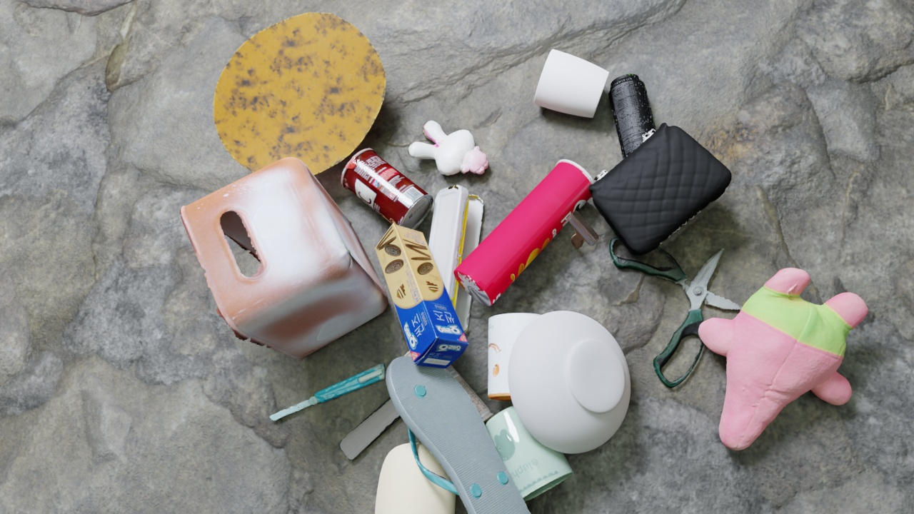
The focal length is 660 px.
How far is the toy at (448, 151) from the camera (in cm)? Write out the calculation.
Edges: (423, 127), (488, 167)
True size ≈ 11.3 cm
Size in pixels = sqrt((488 - 423)^2 + (167 - 127)^2) = 76 px
Distance from the camera = focal length * true size / size in pixels = 660 * 11.3 / 76 = 98.1 cm
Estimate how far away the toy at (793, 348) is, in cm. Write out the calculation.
Edges: (857, 295), (727, 447)
True size ≈ 24.7 cm
Size in pixels = sqrt((857 - 727)^2 + (447 - 295)^2) = 200 px
Distance from the camera = focal length * true size / size in pixels = 660 * 24.7 / 200 = 81.5 cm
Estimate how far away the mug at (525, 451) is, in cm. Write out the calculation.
Edges: (505, 408), (551, 489)
True size ≈ 11.7 cm
Size in pixels = sqrt((551 - 505)^2 + (489 - 408)^2) = 93 px
Distance from the camera = focal length * true size / size in pixels = 660 * 11.7 / 93 = 83.0 cm
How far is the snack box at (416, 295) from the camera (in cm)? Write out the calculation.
Edges: (388, 228), (447, 367)
True size ≈ 20.0 cm
Size in pixels = sqrt((447 - 388)^2 + (367 - 228)^2) = 151 px
Distance from the camera = focal length * true size / size in pixels = 660 * 20.0 / 151 = 87.4 cm
